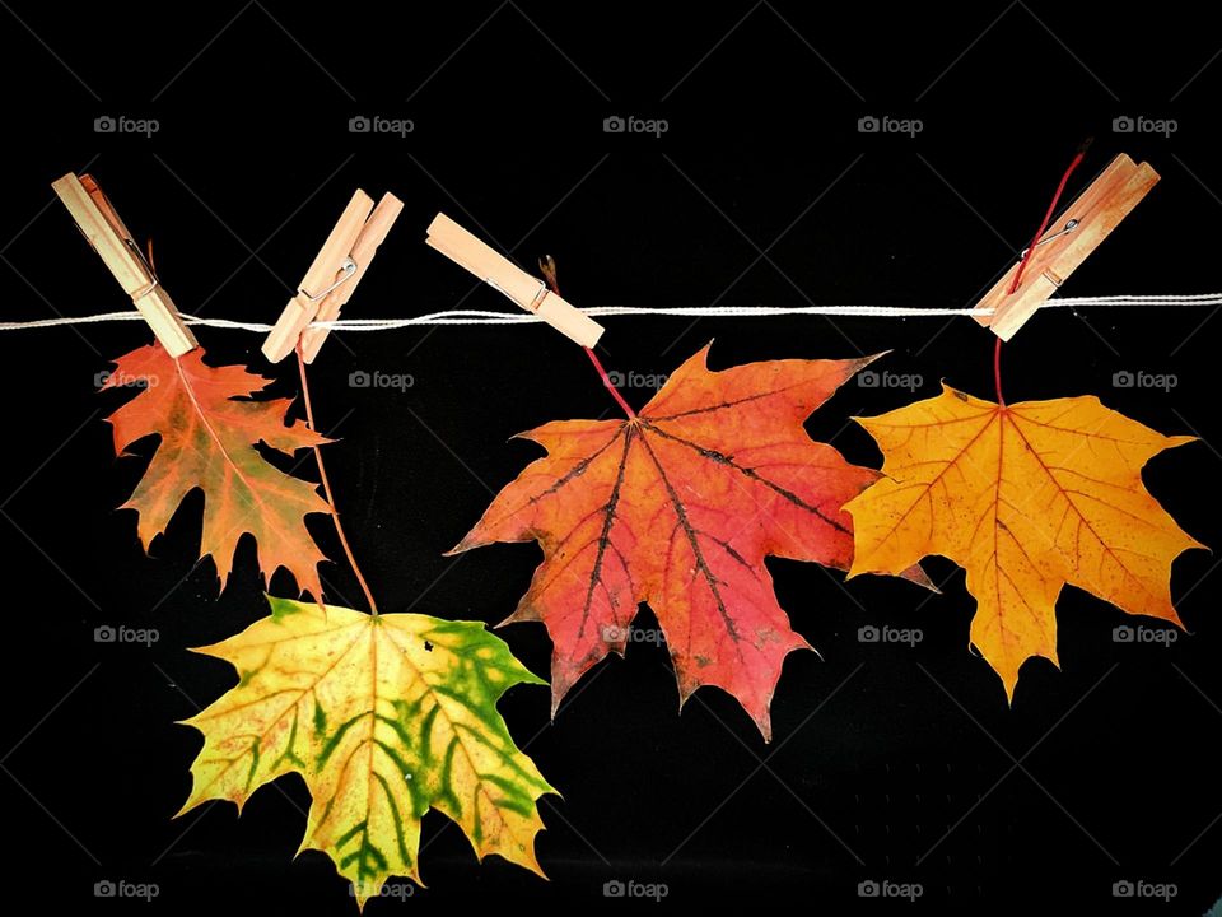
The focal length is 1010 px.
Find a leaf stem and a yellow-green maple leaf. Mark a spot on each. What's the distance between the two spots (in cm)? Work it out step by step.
Leaf stem: pixel (327, 485), depth ≈ 35.8 cm
Yellow-green maple leaf: pixel (373, 735), depth ≈ 35.7 cm
Difference in the image plane ≈ 8.9 cm
Depth difference = 35.8 − 35.7 = 0.1 cm
Distance = √(difference in the image plane² + depth difference²) = √(8.9² + 0.1²) = 8.9 cm
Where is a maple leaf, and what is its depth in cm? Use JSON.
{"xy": [684, 522], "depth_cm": 33.9}
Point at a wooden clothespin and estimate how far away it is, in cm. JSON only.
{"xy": [124, 260], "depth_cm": 32.3}
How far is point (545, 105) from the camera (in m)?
0.366
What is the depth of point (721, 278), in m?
0.370
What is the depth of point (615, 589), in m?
0.340
